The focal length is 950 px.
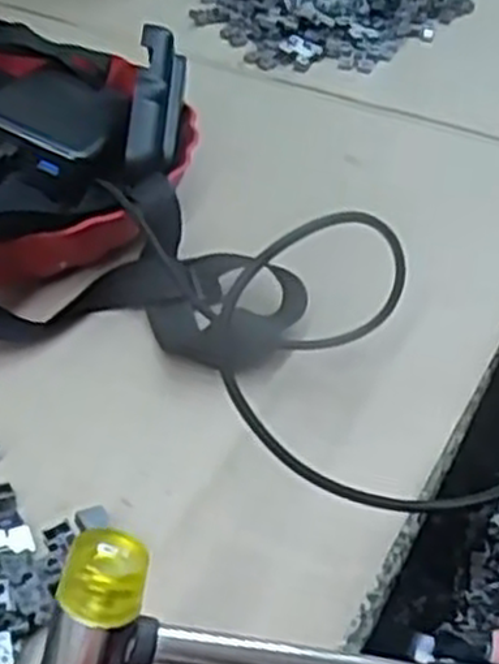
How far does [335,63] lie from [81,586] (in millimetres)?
605

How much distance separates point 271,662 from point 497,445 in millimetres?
533

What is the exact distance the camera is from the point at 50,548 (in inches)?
15.04

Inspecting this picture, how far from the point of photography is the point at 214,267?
21.22 inches

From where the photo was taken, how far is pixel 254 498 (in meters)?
0.43

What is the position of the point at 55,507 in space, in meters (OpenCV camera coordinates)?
(-0.085, 0.076, 0.416)

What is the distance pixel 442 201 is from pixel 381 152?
0.06 m

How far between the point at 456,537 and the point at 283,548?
33.7cm

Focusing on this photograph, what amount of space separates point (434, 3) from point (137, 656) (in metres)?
0.73

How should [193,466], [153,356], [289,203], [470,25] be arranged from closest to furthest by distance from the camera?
[193,466], [153,356], [289,203], [470,25]

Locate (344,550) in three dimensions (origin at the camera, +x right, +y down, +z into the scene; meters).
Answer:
(0.041, 0.095, 0.414)

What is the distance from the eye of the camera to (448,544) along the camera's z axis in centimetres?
70.8

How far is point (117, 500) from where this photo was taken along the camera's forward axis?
428mm

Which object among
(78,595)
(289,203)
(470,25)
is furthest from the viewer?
(470,25)

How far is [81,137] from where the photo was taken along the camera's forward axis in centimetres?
53.7

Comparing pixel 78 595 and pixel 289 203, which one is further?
pixel 289 203

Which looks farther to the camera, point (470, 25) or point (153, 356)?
point (470, 25)

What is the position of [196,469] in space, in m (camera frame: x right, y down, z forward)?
(-0.025, 0.064, 0.444)

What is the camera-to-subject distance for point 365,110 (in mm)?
730

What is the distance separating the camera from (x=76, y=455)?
0.45 meters

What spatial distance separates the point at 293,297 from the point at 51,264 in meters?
0.14

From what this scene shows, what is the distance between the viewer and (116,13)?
33.95 inches

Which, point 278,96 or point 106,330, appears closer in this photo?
point 106,330
